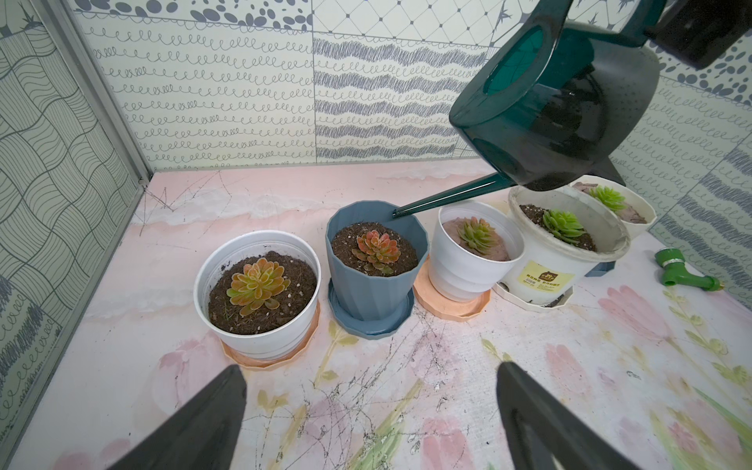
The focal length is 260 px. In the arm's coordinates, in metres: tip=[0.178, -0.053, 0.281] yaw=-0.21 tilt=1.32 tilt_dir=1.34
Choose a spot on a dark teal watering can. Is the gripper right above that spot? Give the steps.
Dark teal watering can: pixel (561, 106)
Spot straight below the gripper: below the image
Offset right in the image ≈ 0.177 m
Offset up in the image ≈ 0.218 m
Image right, in the arm's axes = (cos(yaw), sin(yaw)) = (cos(-0.21), sin(-0.21)) = (0.978, -0.208)
Image up, in the arm's axes = (-sin(yaw), cos(yaw)) = (0.208, 0.978)
Move = offset right * image right + offset up * image up = 0.177 * (0.978, -0.208) + 0.218 * (0.208, 0.978) = (0.218, 0.176) m
Goal = tip + move = (0.178, -0.053) + (0.218, 0.176) = (0.396, 0.123) m
Length of the move = sqrt(0.218^2 + 0.176^2) = 0.280 m
Lined up (within 0.02 m)? 0.280 >= 0.02, so no
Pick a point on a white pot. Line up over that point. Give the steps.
White pot: pixel (468, 261)
Spot straight below the gripper: below the image
Offset right in the image ≈ 0.144 m
Offset up in the image ≈ 0.198 m
Image right, in the arm's axes = (cos(yaw), sin(yaw)) = (cos(-0.21), sin(-0.21)) = (0.978, -0.208)
Image up, in the arm's axes = (-sin(yaw), cos(yaw)) = (0.208, 0.978)
Move = offset right * image right + offset up * image up = 0.144 * (0.978, -0.208) + 0.198 * (0.208, 0.978) = (0.182, 0.164) m
Goal = tip + move = (0.178, -0.053) + (0.182, 0.164) = (0.360, 0.111) m
Length of the move = sqrt(0.182^2 + 0.164^2) = 0.245 m
Lined up already (within 0.02 m)? 0.245 >= 0.02, so no
